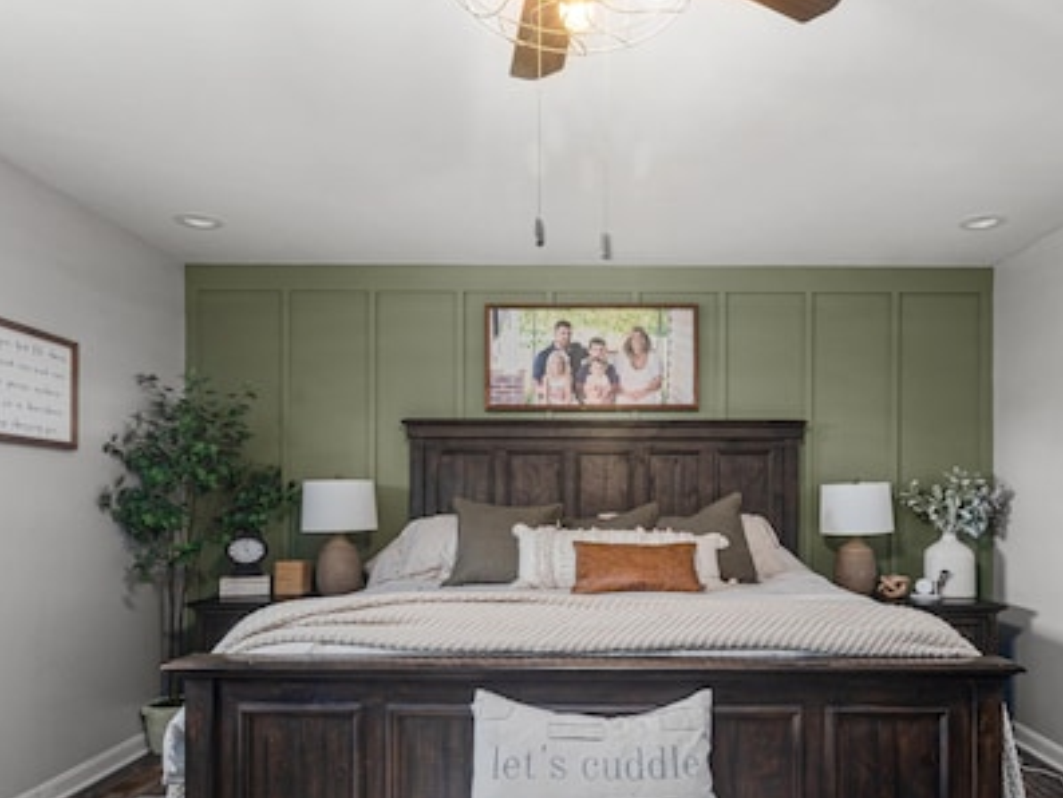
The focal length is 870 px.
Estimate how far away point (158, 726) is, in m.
3.941
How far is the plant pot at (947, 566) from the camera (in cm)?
434.0
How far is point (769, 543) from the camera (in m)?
4.266
